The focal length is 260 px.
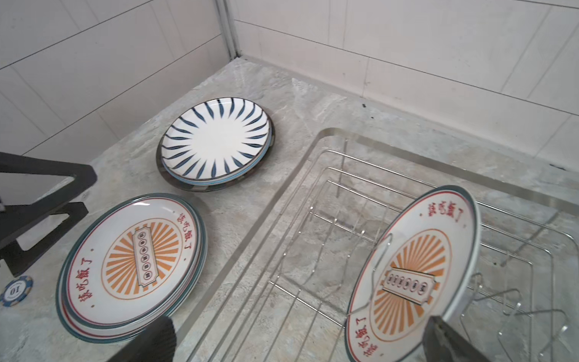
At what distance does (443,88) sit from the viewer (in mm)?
465

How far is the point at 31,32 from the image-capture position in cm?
43.4

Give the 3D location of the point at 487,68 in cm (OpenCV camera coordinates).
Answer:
(32.0, -16.8, 40.7)

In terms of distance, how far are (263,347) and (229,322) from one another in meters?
0.05

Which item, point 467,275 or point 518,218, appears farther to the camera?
point 518,218

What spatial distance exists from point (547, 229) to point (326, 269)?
0.32 meters

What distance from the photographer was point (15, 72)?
0.44 metres

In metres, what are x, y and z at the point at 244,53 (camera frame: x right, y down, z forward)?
(-0.129, -0.336, 0.732)

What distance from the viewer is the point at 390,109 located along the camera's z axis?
52.3 cm

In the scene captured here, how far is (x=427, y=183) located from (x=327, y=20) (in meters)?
0.36

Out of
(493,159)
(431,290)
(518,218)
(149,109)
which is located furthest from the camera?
(149,109)

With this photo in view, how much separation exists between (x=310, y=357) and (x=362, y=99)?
457 mm

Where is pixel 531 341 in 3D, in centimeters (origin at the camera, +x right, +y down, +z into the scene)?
(27.4, 16.9, 28.4)

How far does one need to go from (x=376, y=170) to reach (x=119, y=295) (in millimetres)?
426

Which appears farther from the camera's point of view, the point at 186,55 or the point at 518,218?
the point at 186,55

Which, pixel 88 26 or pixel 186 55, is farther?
pixel 186 55

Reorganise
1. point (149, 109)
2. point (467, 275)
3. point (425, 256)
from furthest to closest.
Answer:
point (149, 109) → point (425, 256) → point (467, 275)

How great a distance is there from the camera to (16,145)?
48.0cm

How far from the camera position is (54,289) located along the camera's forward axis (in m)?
0.38

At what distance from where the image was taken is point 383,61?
50.4cm

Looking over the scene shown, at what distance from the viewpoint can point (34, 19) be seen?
0.43 m

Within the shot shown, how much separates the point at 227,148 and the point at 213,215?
0.387 feet

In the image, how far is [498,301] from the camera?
12.22 inches
